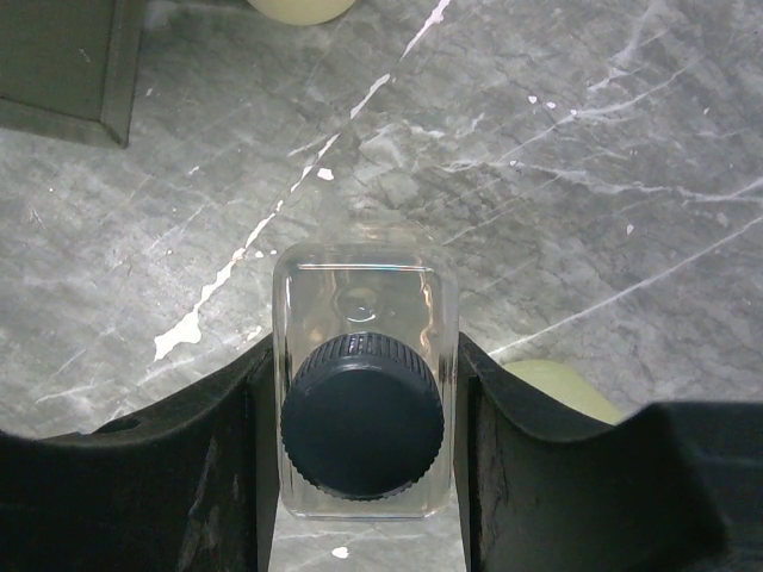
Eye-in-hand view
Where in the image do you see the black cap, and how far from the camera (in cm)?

(364, 405), 9.7 cm

